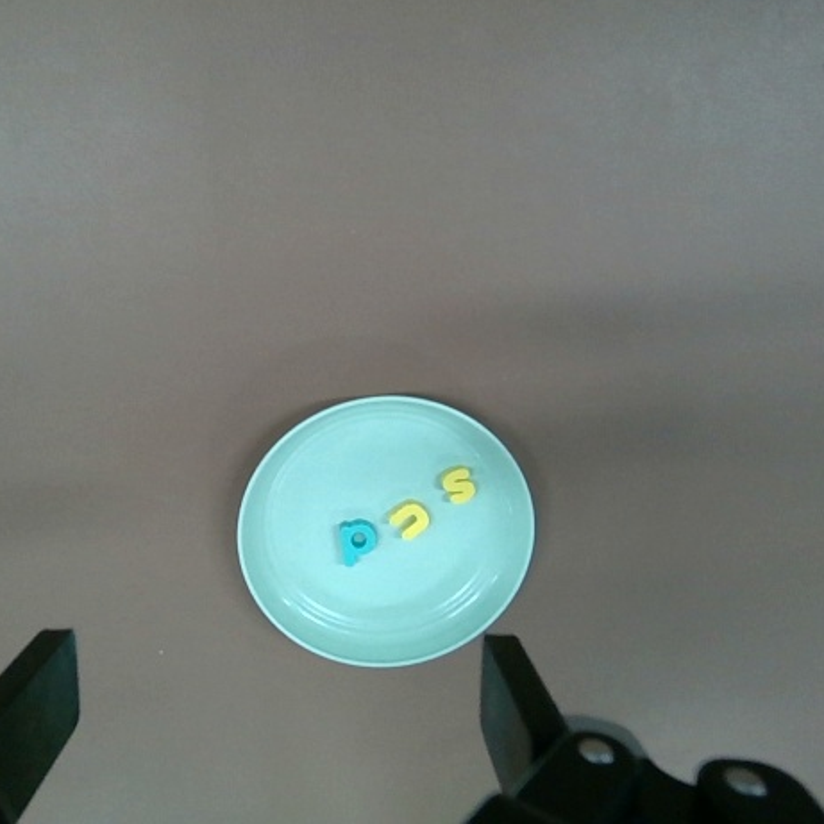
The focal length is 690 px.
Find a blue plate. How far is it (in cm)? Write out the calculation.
Position in the image: (365, 596)
Edges: (238, 531), (533, 531)
Span in pixels = 533 − 238 = 295 px
Physical span ≈ 19.8 cm
Distance from the camera = focal length × physical span / span in pixels = 690 × 19.8 / 295 = 46.3 cm
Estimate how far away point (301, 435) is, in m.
0.449
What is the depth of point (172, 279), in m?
0.437
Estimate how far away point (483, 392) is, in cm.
46.1
